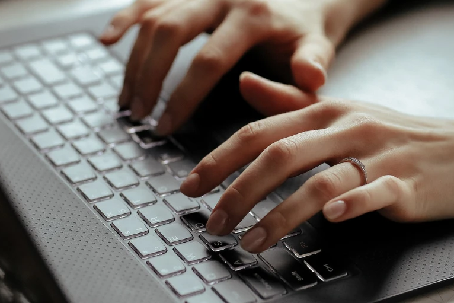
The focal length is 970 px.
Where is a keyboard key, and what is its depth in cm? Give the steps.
Pixel: (289, 268)
Endpoints: (264, 251), (312, 285)
Apparent span = √((312 − 264)² + (285 − 251)²) = 59 px
True span ≈ 2.9 cm
Distance = focal length × true span ÷ apparent span = 970 × 2.9 ÷ 59 = 47.7 cm
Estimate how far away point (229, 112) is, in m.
0.60
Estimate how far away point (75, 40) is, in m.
0.67
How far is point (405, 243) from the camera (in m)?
0.50
